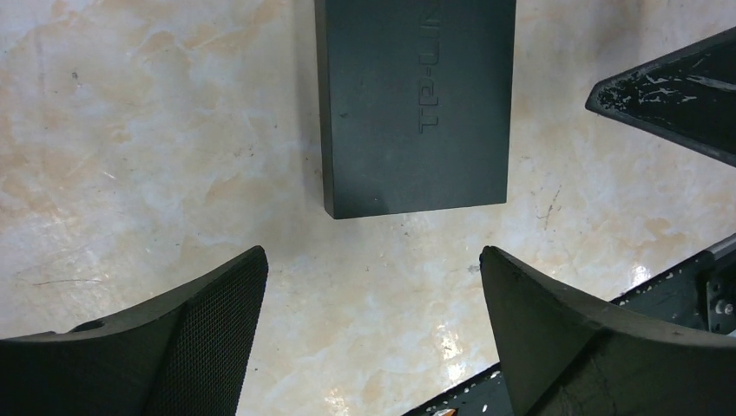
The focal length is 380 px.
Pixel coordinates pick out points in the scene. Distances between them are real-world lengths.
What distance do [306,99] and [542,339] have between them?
151 millimetres

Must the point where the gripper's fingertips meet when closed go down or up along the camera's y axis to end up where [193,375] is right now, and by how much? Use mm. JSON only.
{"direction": "down", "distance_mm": 21}

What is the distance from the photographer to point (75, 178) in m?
0.164

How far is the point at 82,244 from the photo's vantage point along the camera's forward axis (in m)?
0.170

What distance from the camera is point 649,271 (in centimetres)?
30.1

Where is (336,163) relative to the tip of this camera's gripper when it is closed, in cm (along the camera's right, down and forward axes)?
(-1.8, -4.0, 2.6)

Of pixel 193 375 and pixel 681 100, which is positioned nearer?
pixel 193 375

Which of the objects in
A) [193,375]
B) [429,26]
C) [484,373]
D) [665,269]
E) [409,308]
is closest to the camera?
[193,375]

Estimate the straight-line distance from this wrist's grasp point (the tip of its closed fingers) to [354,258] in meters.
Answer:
0.068

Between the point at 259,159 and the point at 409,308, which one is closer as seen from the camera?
the point at 259,159

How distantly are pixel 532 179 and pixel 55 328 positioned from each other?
273 mm

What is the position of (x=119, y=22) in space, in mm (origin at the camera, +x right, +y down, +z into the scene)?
(-109, -80, 158)

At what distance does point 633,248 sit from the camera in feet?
0.949

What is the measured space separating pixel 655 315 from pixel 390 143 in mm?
289

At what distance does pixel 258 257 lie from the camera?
0.453 ft

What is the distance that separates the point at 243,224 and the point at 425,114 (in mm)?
107

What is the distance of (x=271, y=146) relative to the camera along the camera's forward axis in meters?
0.189

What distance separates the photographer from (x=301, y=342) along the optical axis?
0.215m

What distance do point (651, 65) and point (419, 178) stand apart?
0.354 ft

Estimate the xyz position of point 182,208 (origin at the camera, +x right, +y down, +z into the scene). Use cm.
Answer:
(-9.3, 0.0, 18.1)

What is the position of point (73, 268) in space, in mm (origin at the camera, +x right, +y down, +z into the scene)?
(-138, 28, 170)

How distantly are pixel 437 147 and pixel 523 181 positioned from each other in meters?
0.085

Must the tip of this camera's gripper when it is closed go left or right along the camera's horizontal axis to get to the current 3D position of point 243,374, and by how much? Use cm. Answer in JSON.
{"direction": "left", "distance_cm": 4.3}

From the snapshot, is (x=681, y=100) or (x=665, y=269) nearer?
(x=681, y=100)

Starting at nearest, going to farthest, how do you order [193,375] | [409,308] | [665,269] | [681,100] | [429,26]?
[193,375] < [681,100] < [429,26] < [409,308] < [665,269]

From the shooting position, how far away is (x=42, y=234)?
0.164m

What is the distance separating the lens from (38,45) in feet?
0.497
